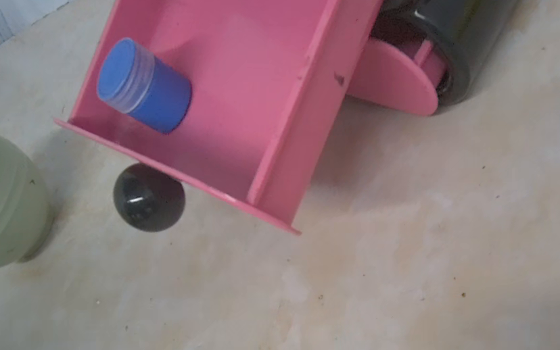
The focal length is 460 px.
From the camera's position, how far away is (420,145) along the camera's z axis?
0.24 metres

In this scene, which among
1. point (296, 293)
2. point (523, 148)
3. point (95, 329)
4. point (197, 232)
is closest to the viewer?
point (523, 148)

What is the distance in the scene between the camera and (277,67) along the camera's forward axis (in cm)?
23.2

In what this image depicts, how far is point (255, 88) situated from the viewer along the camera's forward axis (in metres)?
0.24

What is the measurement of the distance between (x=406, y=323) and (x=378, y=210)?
6.2 centimetres

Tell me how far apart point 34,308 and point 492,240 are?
36.8cm

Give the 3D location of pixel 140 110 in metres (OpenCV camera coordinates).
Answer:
(-0.065, -0.026, 0.261)

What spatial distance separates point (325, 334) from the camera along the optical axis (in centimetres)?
22.5

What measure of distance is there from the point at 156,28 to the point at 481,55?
0.595ft

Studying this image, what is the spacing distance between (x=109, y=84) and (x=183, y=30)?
51mm

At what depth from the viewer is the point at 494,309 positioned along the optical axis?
177 mm

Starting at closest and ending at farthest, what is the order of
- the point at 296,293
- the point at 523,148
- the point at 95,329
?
the point at 523,148 < the point at 296,293 < the point at 95,329

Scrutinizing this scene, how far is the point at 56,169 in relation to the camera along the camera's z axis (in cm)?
49.6

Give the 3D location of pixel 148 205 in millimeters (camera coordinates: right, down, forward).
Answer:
(-56, 15, 226)

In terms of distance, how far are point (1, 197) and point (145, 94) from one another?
8.33 inches

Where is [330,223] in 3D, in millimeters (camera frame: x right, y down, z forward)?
(29, 26, 256)

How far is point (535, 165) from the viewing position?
19.6 centimetres

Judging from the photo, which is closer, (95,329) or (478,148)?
(478,148)

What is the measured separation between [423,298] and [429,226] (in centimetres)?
3.5

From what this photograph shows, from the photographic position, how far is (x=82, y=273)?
1.283 feet

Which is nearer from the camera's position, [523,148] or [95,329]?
[523,148]

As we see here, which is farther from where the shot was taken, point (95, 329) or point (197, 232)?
point (95, 329)

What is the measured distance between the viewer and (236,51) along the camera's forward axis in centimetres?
25.5
